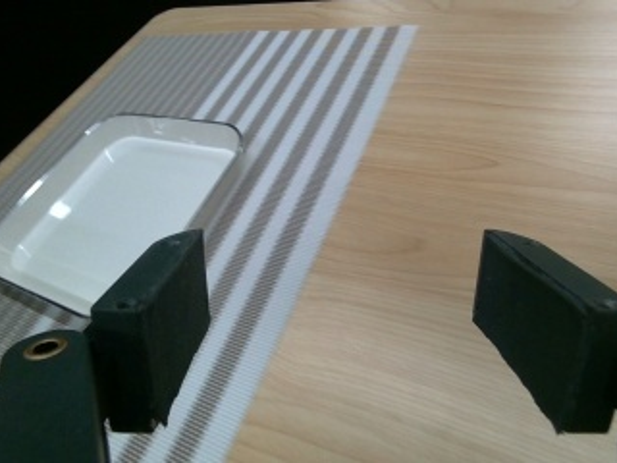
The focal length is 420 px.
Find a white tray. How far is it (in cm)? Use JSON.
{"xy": [135, 188], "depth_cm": 30.0}
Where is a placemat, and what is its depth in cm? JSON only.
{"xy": [295, 83], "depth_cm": 32.6}
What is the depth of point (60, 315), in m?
0.247
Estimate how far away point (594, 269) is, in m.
0.182
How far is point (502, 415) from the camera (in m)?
0.159
